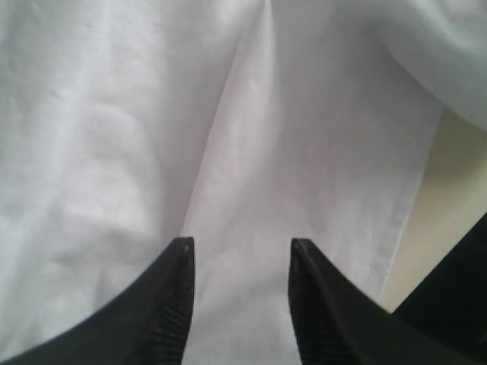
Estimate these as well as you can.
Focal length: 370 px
wrist-cam end effector alignment to the white T-shirt at (114, 152):
left by 6.9cm, up by 0.9cm
the white T-shirt at (114, 152) z distance from camera:
19.7cm
